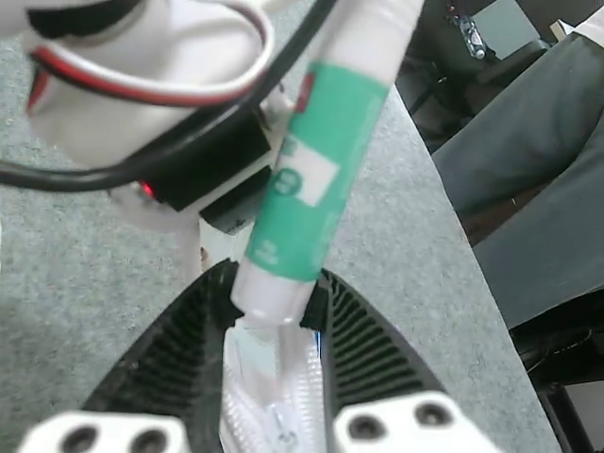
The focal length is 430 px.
What is the true 3D distance from the spot at column 280, row 207 to the spot at column 445, row 289? Roughly is fine. -> 15 in
Tell me: the spot at column 561, row 204 or the spot at column 594, row 343, which is nearer the camera? -> The spot at column 561, row 204
Which one is more in the foreground, the spot at column 445, row 289 or the spot at column 89, row 290? -> The spot at column 89, row 290
Estimate how far from the lens the spot at column 594, row 369 is. Roughly is fine. -> 56 in
How much distance separates the camera from the spot at column 103, row 333? Roughly is fine. -> 11 in
what depth is the spot at column 280, row 207 at
Roughly is fine. -> 4 in
